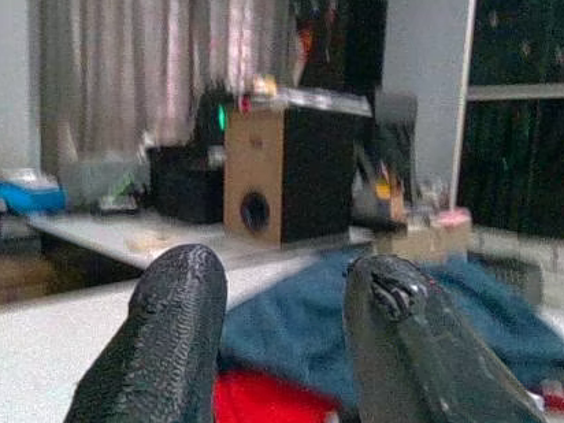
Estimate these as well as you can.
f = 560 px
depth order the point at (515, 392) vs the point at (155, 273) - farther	the point at (155, 273)
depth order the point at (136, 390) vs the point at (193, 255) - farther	the point at (193, 255)
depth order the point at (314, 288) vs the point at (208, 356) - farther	the point at (314, 288)
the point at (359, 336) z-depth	3.6 in
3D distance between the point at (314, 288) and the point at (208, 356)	22.2 in
